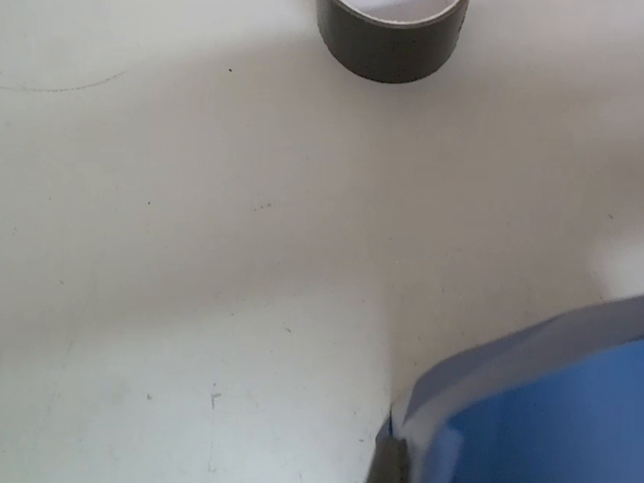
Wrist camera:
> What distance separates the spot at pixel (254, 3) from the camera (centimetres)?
It's 29.9 cm away.
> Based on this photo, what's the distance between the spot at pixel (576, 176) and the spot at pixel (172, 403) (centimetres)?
Estimated: 22.8 cm.
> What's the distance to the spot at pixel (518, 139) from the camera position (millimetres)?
Depth: 267 mm.
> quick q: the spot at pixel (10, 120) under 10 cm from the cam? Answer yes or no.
no
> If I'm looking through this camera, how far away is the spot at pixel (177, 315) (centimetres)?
I'd say 26.3 cm.
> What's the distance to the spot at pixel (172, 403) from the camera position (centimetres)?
Maybe 25.4 cm.
